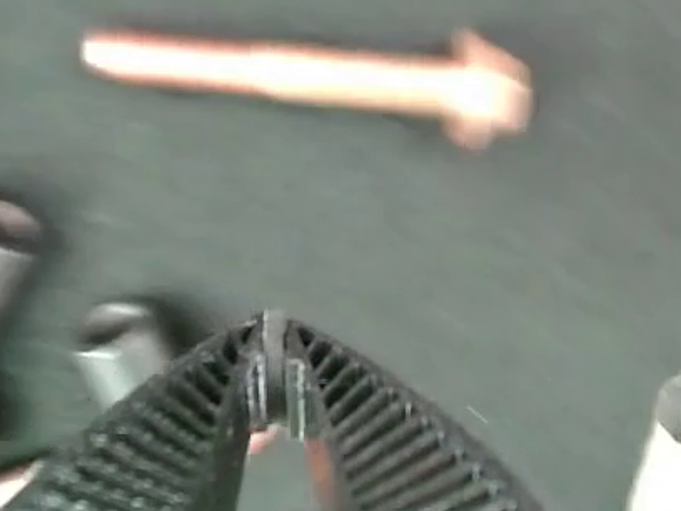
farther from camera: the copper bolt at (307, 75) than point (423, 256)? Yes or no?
No.

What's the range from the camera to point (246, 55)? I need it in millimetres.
~141 mm.

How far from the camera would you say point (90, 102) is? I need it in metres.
~0.143 m.

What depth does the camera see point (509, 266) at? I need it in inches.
~7.2 in.

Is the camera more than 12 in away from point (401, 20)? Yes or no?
No.

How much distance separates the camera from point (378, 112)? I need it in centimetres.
~15.4 cm.

